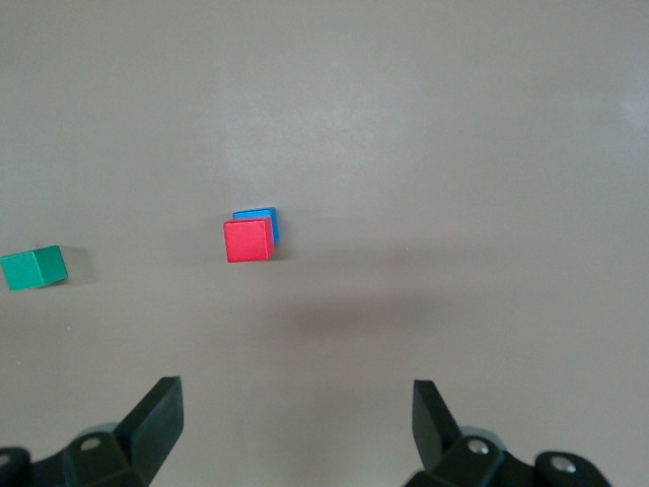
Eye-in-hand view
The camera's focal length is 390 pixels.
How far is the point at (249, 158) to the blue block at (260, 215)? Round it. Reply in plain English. Straight-line distance, the point at (249, 158) to the blue block at (260, 215): 9cm.
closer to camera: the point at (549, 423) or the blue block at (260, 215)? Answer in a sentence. Depth-wise, of the point at (549, 423) and the blue block at (260, 215), the nearer is the blue block at (260, 215).
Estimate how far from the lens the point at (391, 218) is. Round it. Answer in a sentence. The camera is separated from the point at (391, 218) by 56cm.
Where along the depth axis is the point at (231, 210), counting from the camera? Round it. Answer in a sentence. The camera sees the point at (231, 210) at a depth of 56cm.
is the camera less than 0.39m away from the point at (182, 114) Nope
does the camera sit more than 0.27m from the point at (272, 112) Yep
